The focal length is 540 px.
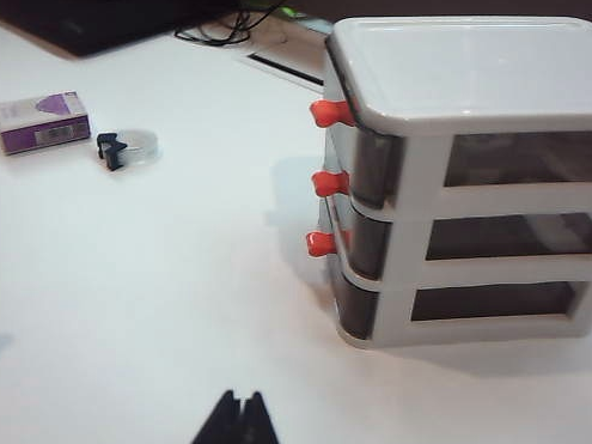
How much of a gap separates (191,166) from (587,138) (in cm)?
32.0

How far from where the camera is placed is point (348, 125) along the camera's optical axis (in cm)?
27.8

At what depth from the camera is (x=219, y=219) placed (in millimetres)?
424

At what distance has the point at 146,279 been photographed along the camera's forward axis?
0.37m

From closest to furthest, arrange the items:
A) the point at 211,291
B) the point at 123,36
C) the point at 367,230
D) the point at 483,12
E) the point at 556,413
1. the point at 367,230
2. the point at 556,413
3. the point at 211,291
4. the point at 483,12
5. the point at 123,36

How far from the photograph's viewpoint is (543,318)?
334 mm

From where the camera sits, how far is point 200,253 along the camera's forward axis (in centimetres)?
39.4

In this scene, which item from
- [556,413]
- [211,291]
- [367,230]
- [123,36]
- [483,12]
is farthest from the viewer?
[123,36]

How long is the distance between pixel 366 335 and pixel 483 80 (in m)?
0.16

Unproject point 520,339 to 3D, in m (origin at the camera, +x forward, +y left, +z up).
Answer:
(0.340, -0.139, -0.072)

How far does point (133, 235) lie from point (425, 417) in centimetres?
24.0

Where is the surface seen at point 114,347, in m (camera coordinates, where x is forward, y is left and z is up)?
(0.326, 0.108, -0.074)

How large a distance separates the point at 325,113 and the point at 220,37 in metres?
0.48

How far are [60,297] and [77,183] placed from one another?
13.1 cm

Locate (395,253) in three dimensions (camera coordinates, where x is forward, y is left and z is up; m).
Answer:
(0.284, -0.052, -0.016)

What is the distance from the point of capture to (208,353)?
32.5cm

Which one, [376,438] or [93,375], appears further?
[93,375]

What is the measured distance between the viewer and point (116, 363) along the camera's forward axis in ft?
1.04

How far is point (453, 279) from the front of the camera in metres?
0.30

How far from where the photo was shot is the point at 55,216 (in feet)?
1.38

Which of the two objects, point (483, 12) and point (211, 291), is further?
point (483, 12)

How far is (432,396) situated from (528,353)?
7.1 centimetres

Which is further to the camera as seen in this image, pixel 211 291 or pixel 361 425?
pixel 211 291
